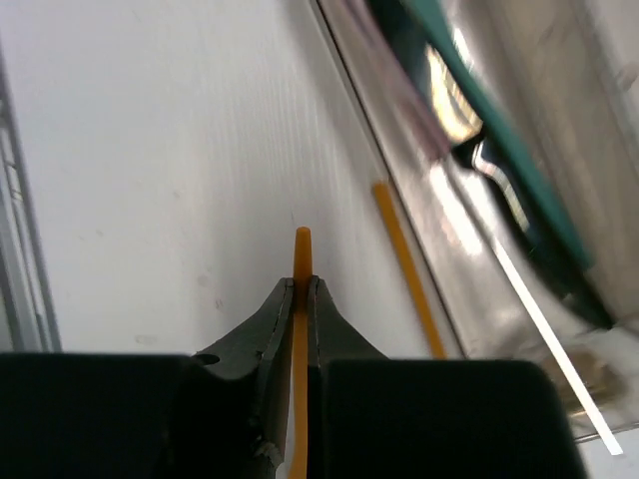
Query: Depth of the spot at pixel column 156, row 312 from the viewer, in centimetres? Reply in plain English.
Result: Looking through the camera, the spot at pixel column 156, row 312 is about 22.7 cm away.
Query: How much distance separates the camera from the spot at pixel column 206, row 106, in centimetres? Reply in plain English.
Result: The spot at pixel column 206, row 106 is at a depth of 20.7 cm.
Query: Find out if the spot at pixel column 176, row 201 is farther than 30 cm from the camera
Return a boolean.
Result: false
